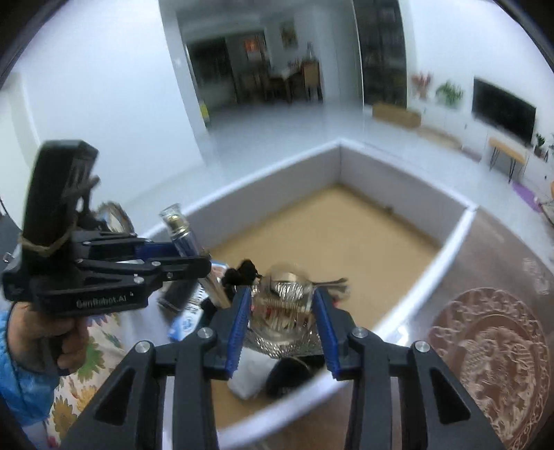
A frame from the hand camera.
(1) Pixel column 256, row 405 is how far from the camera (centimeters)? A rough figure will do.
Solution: 22 cm
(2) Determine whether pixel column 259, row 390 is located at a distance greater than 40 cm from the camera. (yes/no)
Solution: no
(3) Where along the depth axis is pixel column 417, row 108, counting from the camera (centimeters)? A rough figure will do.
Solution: 190 cm
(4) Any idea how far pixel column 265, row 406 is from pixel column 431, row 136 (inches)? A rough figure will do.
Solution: 122 in
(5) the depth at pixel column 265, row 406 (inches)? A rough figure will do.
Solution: 9 in
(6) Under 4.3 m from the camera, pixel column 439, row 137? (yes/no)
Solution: yes
